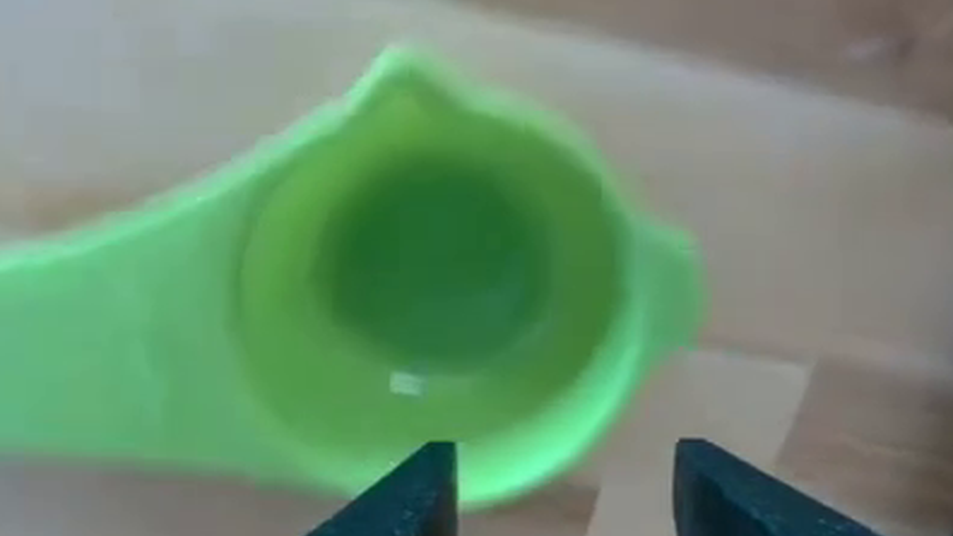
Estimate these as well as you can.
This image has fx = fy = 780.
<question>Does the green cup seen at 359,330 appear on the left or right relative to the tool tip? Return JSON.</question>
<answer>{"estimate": "left"}</answer>
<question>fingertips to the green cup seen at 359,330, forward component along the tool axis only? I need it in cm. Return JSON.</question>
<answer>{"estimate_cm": 4}</answer>
